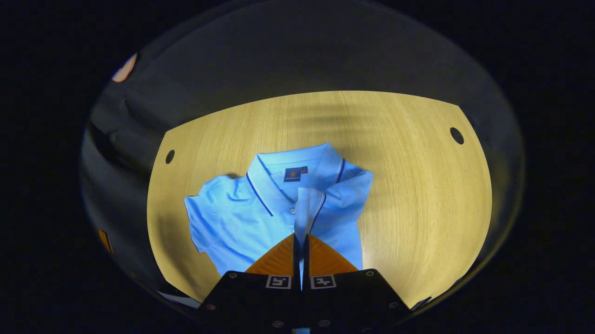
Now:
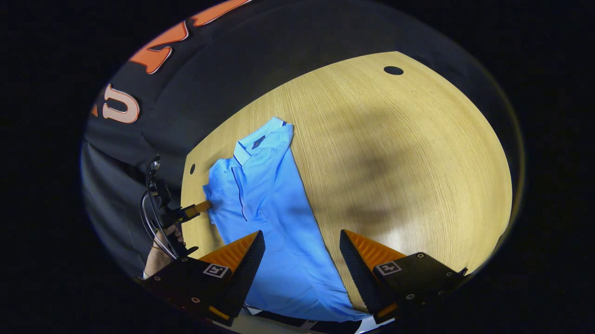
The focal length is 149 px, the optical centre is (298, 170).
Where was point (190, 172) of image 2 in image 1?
[166, 161]
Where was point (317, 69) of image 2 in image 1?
[383, 91]
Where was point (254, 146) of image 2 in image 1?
[287, 178]
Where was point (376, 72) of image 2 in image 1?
[444, 131]
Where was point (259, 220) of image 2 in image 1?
hidden
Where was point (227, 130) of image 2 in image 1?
[235, 122]
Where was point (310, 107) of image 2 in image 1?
[379, 150]
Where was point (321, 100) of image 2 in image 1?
[393, 146]
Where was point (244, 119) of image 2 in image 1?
[268, 117]
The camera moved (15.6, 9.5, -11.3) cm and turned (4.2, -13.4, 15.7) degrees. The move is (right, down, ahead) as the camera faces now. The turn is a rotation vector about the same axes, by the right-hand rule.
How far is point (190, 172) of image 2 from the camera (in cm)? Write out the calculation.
Match in image 1: (166, 161)
Lens distortion: too large to triangulate
Depth by eye ≈ 57.0 cm
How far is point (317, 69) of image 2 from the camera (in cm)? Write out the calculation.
Match in image 1: (383, 91)
Lens distortion: too large to triangulate
Depth by eye ≈ 37.0 cm
